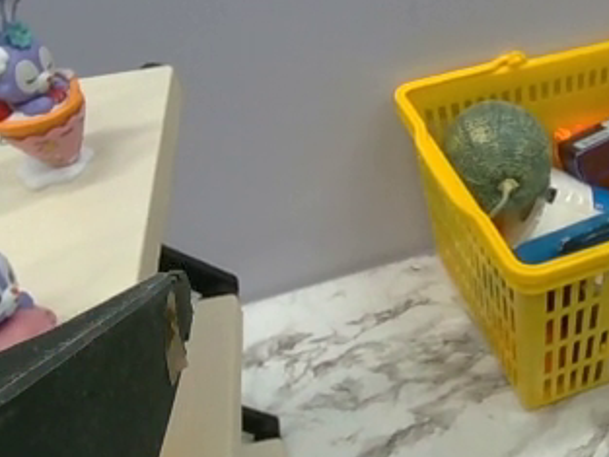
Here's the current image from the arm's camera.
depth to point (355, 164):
0.87 m.
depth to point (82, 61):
0.73 m.
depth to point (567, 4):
0.80 m.
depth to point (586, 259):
0.58 m.
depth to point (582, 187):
0.81 m.
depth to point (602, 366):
0.73 m.
